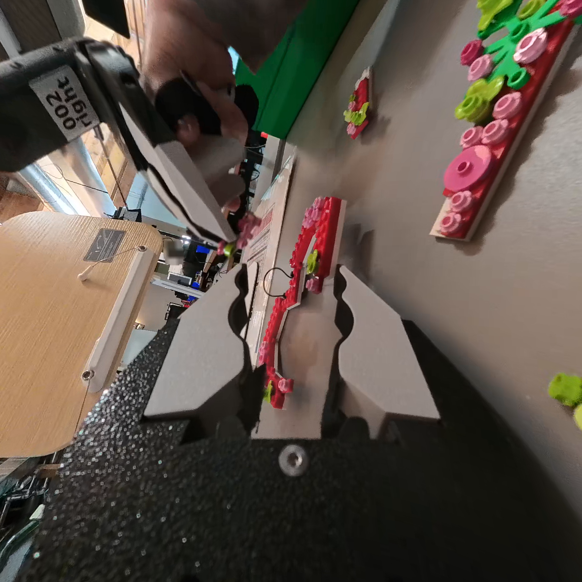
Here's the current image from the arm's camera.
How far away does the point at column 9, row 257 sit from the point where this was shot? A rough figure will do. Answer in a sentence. The camera is separated from the point at column 9, row 257 by 35 cm.
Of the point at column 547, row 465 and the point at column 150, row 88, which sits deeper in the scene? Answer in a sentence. Of the point at column 547, row 465 and the point at column 150, row 88, the one farther from the camera is the point at column 150, row 88.
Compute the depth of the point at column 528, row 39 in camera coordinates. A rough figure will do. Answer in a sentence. The distance from the camera to the point at column 528, row 39 is 8 cm.
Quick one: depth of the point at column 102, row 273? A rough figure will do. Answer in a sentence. The range from the camera to the point at column 102, row 273 is 37 cm.
